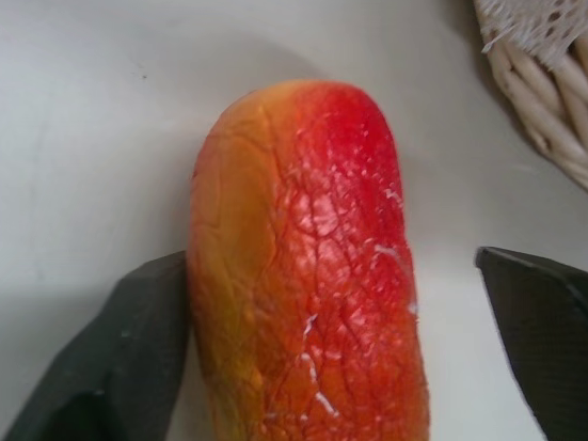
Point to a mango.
(308, 295)

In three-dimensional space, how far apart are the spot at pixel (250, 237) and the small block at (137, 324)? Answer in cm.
Not in the image

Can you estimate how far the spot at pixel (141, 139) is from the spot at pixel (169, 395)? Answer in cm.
About 6.3 centimeters

